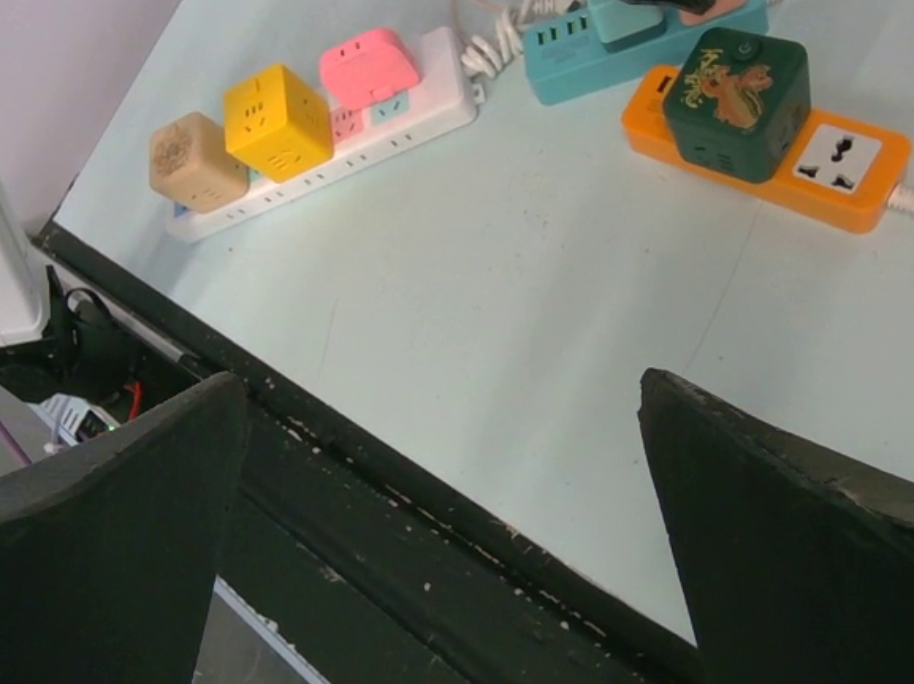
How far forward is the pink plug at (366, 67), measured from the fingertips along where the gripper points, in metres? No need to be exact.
0.37 m
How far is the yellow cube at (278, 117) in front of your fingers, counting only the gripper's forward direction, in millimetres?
341 mm
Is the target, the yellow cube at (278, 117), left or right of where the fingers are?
Left
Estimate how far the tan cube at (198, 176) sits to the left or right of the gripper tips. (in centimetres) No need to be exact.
19 cm left
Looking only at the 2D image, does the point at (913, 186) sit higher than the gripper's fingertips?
Yes
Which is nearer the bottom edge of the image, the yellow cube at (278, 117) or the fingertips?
The fingertips
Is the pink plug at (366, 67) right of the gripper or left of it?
Left
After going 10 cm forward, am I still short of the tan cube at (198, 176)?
Yes
